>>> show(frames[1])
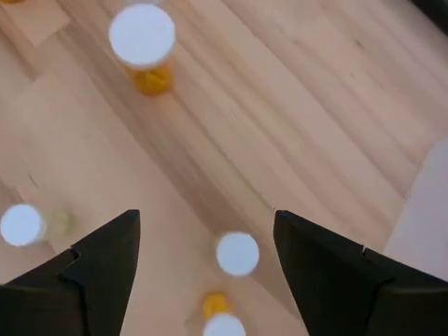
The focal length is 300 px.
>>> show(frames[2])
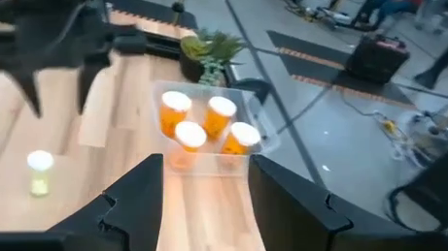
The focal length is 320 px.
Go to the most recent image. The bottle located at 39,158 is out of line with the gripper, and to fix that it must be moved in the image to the right.
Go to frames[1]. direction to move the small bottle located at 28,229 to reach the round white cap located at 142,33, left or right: right
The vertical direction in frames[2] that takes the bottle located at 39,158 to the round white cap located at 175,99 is up.
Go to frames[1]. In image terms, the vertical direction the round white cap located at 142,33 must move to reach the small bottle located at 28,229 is down.
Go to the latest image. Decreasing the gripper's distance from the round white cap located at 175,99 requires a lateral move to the left.
